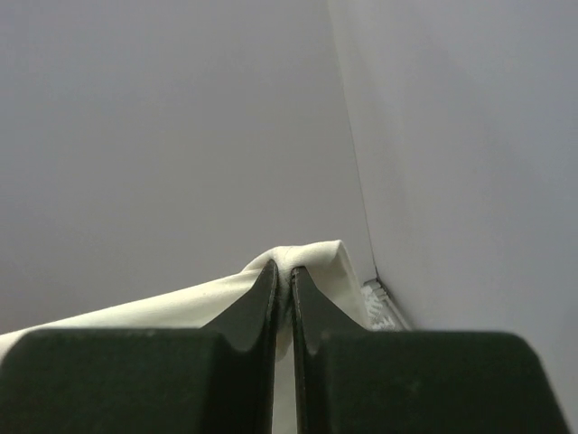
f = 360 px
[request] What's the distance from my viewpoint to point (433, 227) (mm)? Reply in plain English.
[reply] The depth of point (433, 227) is 573 mm.
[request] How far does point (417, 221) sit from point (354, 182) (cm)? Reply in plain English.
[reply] Going straight from point (354, 182) to point (417, 221) covers 26.7 cm.
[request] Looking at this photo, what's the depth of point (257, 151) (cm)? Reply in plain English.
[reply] From the lens, point (257, 151) is about 78.0 cm away.
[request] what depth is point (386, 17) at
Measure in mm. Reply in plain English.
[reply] The camera sees point (386, 17) at a depth of 497 mm.
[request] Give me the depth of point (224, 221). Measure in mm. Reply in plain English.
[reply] Point (224, 221) has a depth from the camera of 837 mm.
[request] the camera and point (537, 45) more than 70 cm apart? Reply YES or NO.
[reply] NO
